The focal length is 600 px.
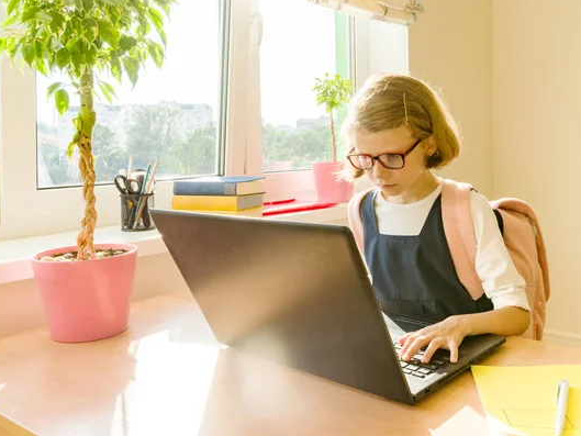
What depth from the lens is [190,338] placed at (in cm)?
109

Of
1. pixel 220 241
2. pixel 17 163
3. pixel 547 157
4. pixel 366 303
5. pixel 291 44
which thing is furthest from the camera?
pixel 547 157

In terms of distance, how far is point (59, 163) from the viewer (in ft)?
5.01

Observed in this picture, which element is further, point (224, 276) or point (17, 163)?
point (17, 163)

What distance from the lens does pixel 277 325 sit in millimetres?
862

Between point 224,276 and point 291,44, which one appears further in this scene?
point 291,44

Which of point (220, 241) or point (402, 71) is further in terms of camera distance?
point (402, 71)

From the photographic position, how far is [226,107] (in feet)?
6.50

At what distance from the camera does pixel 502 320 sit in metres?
1.06

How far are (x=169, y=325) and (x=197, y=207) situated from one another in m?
0.51

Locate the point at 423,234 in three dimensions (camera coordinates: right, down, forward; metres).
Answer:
(0.29, 0.04, 1.34)

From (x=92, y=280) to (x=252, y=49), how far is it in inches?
47.6

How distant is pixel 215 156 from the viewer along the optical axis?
2005 mm

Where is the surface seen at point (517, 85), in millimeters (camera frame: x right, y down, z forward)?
(1049, -614, 2801)

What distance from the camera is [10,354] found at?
3.38 feet

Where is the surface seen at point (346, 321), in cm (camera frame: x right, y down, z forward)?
(7, 13, 75)

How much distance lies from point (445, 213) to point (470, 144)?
1545 millimetres

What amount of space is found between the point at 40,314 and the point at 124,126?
24.8 inches

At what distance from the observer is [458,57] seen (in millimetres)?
2645

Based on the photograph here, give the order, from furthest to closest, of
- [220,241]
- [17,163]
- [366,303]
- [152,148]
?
[152,148] → [17,163] → [220,241] → [366,303]

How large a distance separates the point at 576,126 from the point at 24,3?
2.36m

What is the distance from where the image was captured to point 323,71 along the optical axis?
244 centimetres

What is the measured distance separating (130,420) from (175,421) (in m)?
0.06
